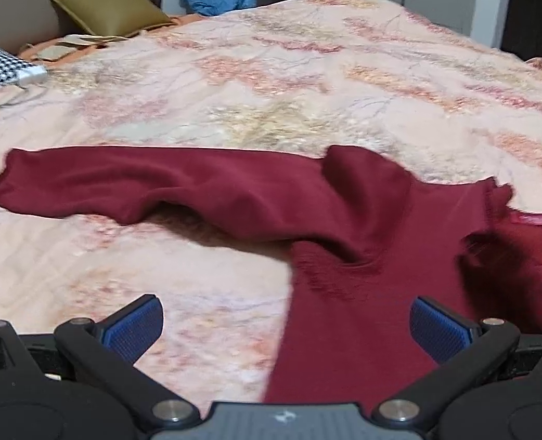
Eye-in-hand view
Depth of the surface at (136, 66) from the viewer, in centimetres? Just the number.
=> 62.9
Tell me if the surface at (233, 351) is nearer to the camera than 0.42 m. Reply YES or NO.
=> YES
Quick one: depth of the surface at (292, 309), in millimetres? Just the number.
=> 228
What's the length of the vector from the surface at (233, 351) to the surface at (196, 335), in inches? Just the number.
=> 0.9
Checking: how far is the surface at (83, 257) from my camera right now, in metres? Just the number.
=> 0.261
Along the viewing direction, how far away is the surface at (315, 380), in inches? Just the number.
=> 7.5
